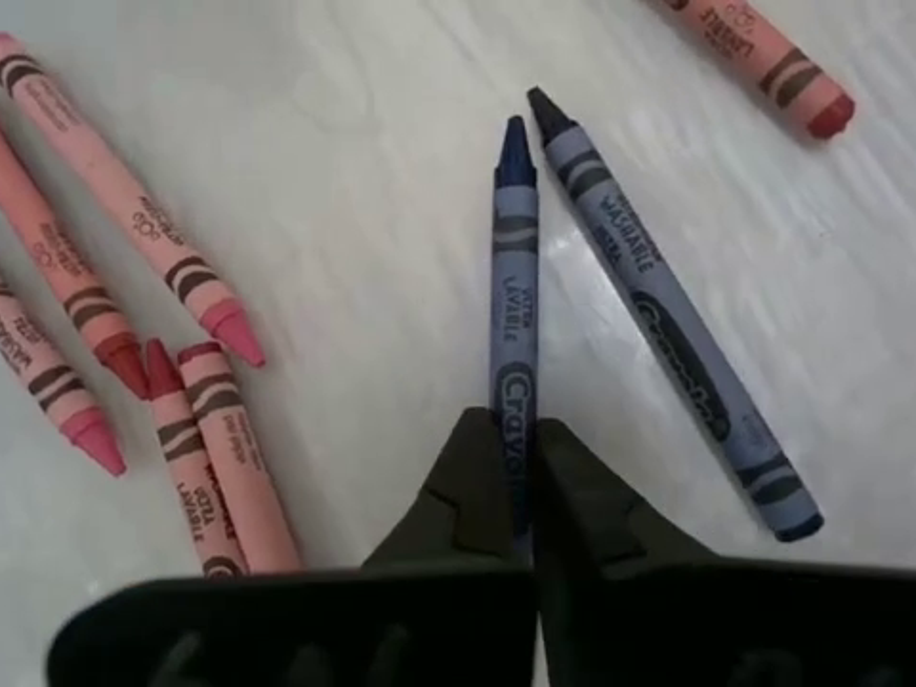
Prompt: Longest side of the blue-grey crayon at (666, 325) — how long (millimeters)? Roughly is fine. Just the number.
Response: 84

Prompt: Need depth of the dark blue crayon at (510, 270) from the camera. (Unit: millimeters) Roughly is fine. Just the number.
Response: 99

